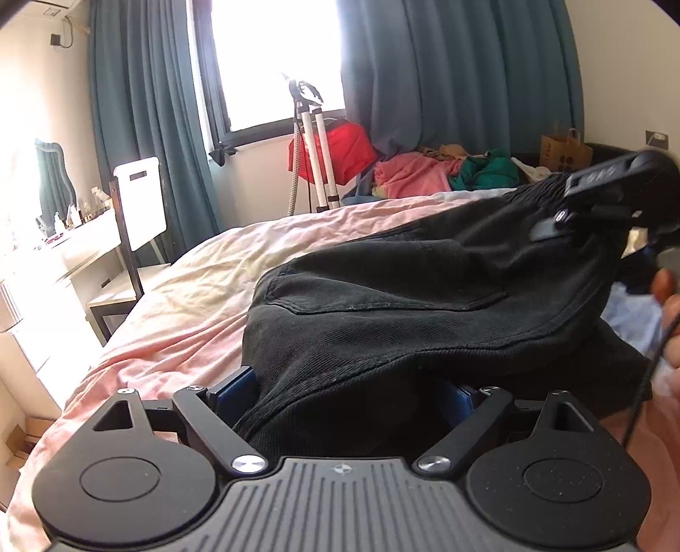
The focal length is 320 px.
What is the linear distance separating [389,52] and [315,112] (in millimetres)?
626

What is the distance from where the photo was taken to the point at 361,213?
0.671 metres

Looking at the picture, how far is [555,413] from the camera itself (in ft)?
0.247

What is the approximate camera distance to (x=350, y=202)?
151.6cm

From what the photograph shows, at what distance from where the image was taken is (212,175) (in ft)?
5.470

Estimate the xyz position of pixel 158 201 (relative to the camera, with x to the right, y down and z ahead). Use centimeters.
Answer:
(-88.4, -45.2, 126.9)

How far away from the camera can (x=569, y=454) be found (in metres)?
0.054

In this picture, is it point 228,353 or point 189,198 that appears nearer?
point 228,353

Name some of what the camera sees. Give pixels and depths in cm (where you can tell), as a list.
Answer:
- teal curtains (145, 128): 143.1 cm
- pink bed sheet (191, 297): 46.2 cm
- white tripod (317, 140)

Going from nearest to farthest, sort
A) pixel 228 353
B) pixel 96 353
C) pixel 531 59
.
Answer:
1. pixel 228 353
2. pixel 96 353
3. pixel 531 59

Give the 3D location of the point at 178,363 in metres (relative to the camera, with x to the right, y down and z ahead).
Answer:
(-0.170, 0.068, 0.287)

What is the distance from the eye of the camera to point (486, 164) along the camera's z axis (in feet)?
4.044

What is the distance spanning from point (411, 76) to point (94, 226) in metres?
1.720

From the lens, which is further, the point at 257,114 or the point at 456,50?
the point at 257,114

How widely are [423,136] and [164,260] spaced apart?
5.504 feet

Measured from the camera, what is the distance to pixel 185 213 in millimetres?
1652

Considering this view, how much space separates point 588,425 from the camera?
0.215 ft

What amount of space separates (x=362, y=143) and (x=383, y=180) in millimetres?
221
